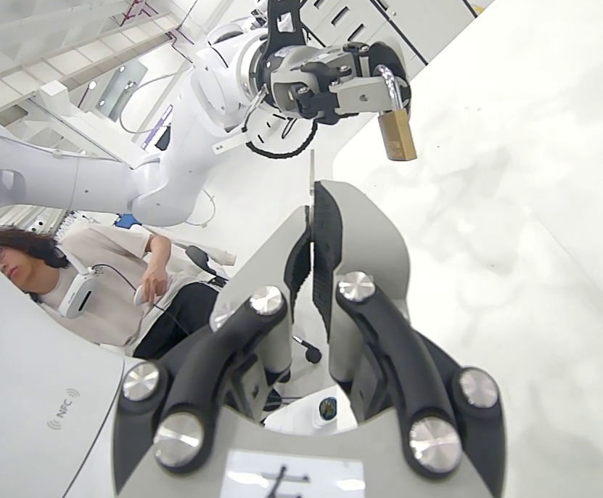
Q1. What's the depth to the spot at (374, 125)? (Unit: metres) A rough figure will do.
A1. ~0.60 m.

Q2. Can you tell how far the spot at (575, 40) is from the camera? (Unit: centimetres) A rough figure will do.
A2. ~31 cm.

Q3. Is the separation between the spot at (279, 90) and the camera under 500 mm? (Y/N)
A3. Y.

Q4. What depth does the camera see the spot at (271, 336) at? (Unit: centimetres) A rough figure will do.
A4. ~8 cm.

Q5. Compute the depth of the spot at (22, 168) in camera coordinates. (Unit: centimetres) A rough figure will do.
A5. ~45 cm.

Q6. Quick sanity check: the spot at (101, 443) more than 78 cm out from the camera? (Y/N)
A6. N.

